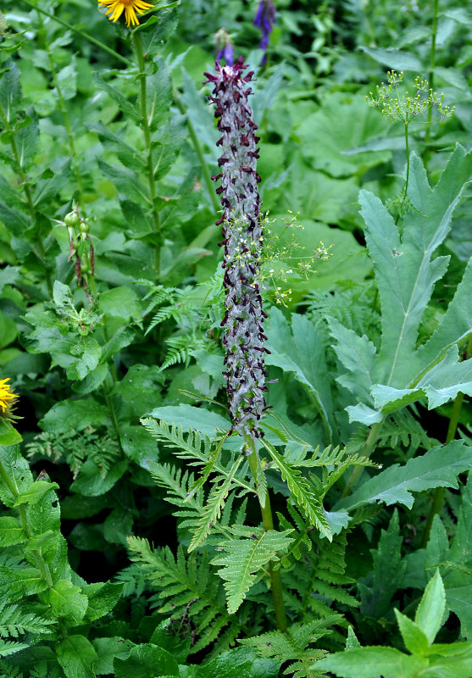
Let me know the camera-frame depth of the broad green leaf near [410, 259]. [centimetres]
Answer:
68.8
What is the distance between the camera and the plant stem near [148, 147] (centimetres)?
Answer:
73.7
